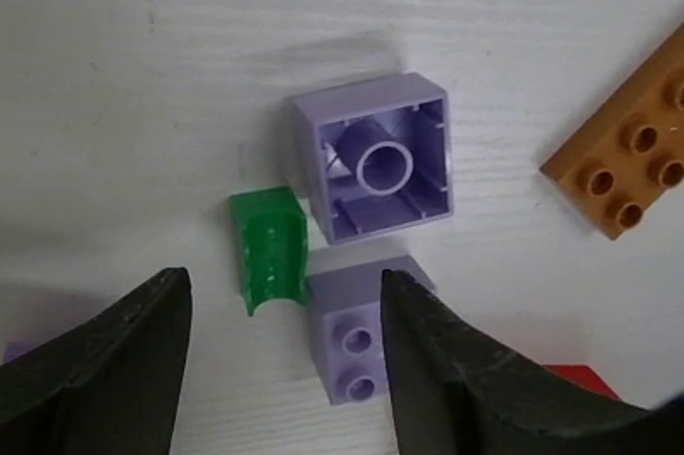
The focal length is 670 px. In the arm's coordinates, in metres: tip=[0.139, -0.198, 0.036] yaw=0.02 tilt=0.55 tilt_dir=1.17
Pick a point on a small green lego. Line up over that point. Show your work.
Small green lego: pixel (270, 218)
Where the gripper would land: (264, 247)
Gap right in the image ≈ 0.001 m
Gap up in the image ≈ 0.008 m
Image right, in the arm's axes = (cos(yaw), sin(yaw)) = (cos(0.02), sin(0.02)) = (1.000, 0.020)
Image up, in the arm's axes = (-sin(yaw), cos(yaw)) = (-0.020, 1.000)
Move = gap right × image right + gap up × image up = 0.001 × (1.000, 0.020) + 0.008 × (-0.020, 1.000) = (0.001, 0.008) m
Goal = tip + move = (0.139, -0.198) + (0.001, 0.008) = (0.140, -0.190) m
Distance to move = √(0.001² + 0.008²) = 0.008 m
Lined up already (within 0.02 m)? 0.008 < 0.02, so yes
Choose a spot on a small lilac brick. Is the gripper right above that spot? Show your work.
Small lilac brick: pixel (345, 295)
Where the gripper would land: (264, 247)
Gap right in the image ≈ 0.020 m
Gap up in the image ≈ -0.014 m
Image right, in the arm's axes = (cos(yaw), sin(yaw)) = (cos(0.02), sin(0.02)) = (1.000, 0.020)
Image up, in the arm's axes = (-sin(yaw), cos(yaw)) = (-0.020, 1.000)
Move = gap right × image right + gap up × image up = 0.020 × (1.000, 0.020) + (-0.014) × (-0.020, 1.000) = (0.020, -0.014) m
Goal = tip + move = (0.139, -0.198) + (0.020, -0.014) = (0.159, -0.212) m
Distance to move = √(0.020² + (-0.014)²) = 0.024 m
Lined up (within 0.02 m)? 0.024 ≥ 0.02, so no
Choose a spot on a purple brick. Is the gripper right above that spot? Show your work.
Purple brick: pixel (372, 140)
Where the gripper would land: (264, 247)
Gap right in the image ≈ 0.022 m
Gap up in the image ≈ 0.031 m
Image right, in the arm's axes = (cos(yaw), sin(yaw)) = (cos(0.02), sin(0.02)) = (1.000, 0.020)
Image up, in the arm's axes = (-sin(yaw), cos(yaw)) = (-0.020, 1.000)
Move = gap right × image right + gap up × image up = 0.022 × (1.000, 0.020) + 0.031 × (-0.020, 1.000) = (0.021, 0.031) m
Goal = tip + move = (0.139, -0.198) + (0.021, 0.031) = (0.160, -0.167) m
Distance to move = √(0.021² + 0.031²) = 0.037 m
Lined up (within 0.02 m)? 0.037 ≥ 0.02, so no
